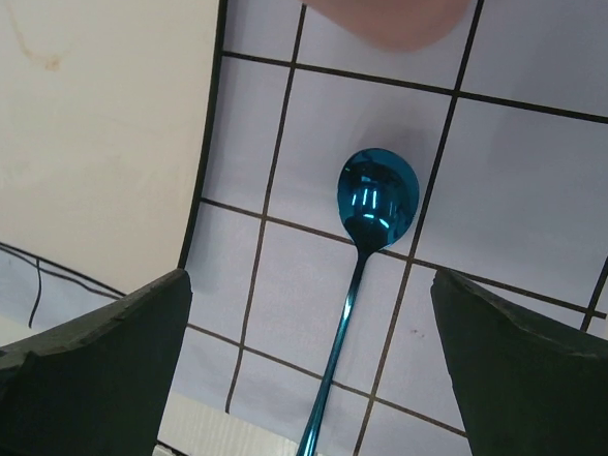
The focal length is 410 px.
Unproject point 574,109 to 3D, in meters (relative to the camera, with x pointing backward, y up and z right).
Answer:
(-0.169, 0.051, 0.117)

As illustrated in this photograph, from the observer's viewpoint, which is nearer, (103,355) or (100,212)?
(103,355)

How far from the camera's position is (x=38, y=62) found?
0.26 meters

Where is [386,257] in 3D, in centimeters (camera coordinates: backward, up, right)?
(-20.7, -1.5, 4.2)

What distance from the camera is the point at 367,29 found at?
19.4 cm

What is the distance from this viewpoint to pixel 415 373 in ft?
0.69

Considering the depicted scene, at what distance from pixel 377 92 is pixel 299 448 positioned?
0.21 metres

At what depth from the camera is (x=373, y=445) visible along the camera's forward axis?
0.23 metres

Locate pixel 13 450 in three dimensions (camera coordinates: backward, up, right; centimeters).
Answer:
(-6.5, -3.5, -4.6)

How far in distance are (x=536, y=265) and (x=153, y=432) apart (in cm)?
17.1

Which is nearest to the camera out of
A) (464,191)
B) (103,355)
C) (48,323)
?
(103,355)

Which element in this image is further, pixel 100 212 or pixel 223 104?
pixel 100 212

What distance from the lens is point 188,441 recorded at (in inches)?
10.80

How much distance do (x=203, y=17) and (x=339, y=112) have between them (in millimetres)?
89

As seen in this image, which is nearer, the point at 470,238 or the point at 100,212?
the point at 470,238

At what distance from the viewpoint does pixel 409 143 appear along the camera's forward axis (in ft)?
0.64

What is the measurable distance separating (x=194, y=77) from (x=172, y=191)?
0.07 metres

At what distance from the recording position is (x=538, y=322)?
0.301 ft

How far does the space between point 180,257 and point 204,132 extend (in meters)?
0.07

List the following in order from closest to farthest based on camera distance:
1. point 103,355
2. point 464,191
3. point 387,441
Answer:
point 103,355
point 464,191
point 387,441

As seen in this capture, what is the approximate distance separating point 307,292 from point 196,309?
76 millimetres

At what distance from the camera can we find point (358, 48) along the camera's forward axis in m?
0.20

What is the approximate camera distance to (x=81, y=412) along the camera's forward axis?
0.261ft
